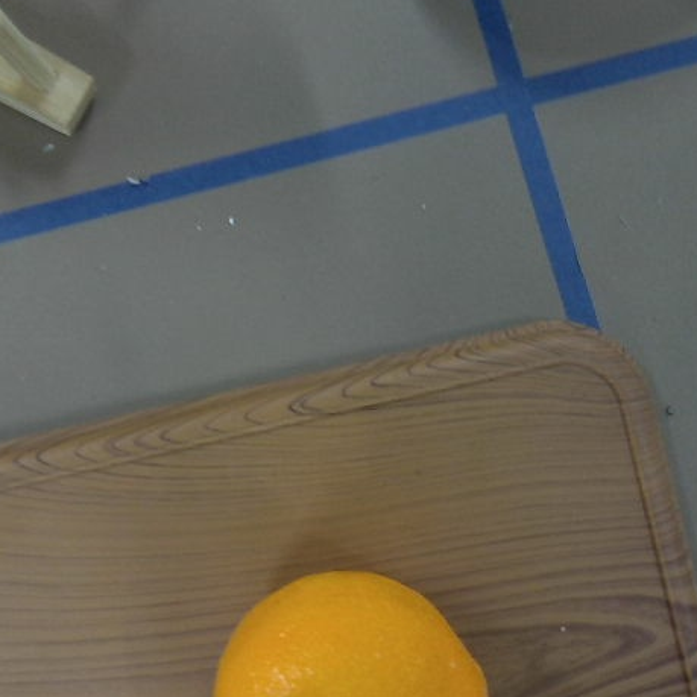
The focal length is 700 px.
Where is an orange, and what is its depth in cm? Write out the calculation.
Position in the image: (343, 637)
Edge pixels: (231, 637), (457, 637)
Span in the image = 457 - 231 = 226 px
True span ~ 6.0 cm
Depth = focal length * true span / span in the image = 700 * 6.0 / 226 = 18.6 cm
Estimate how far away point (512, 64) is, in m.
0.248
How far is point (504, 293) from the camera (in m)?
0.244
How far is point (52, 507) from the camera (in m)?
0.220
